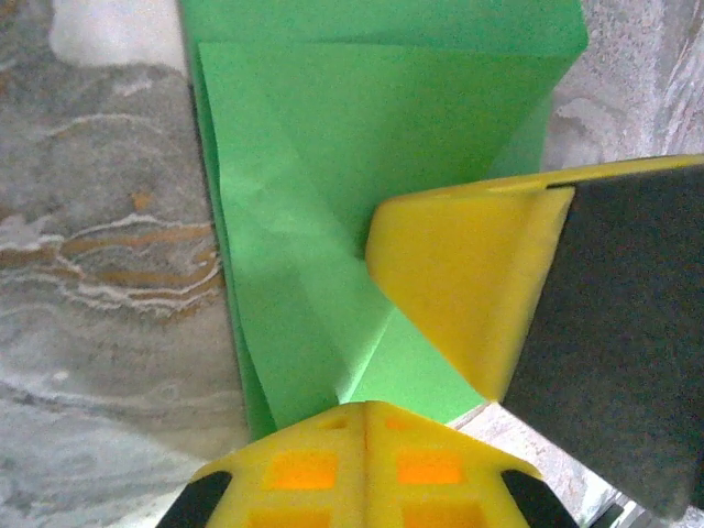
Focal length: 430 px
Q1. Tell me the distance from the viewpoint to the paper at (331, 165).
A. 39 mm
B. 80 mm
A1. B

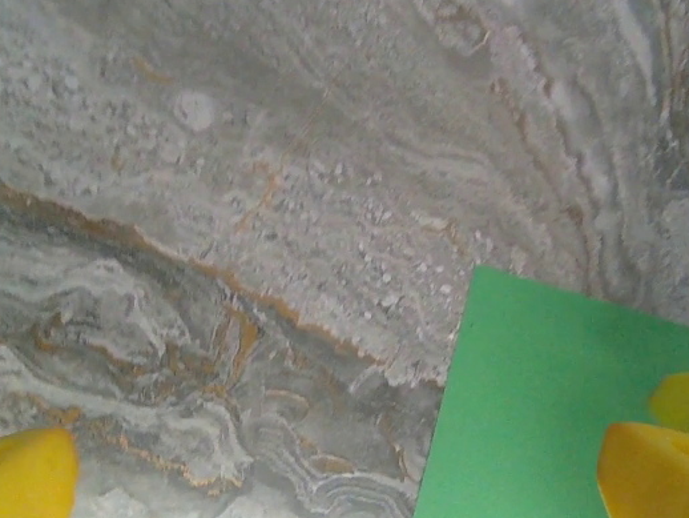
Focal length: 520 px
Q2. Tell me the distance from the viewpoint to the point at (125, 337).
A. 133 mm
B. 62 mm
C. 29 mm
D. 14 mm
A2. A

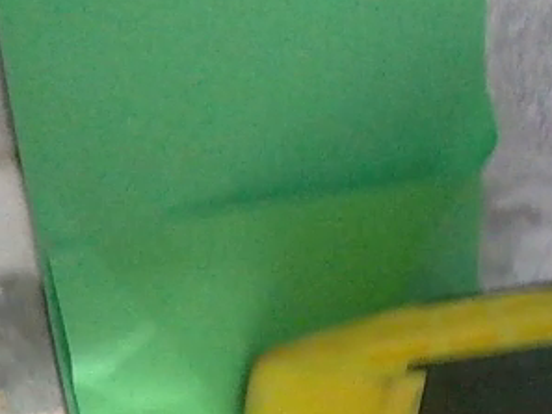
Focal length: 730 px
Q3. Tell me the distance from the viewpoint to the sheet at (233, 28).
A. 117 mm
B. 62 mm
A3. A

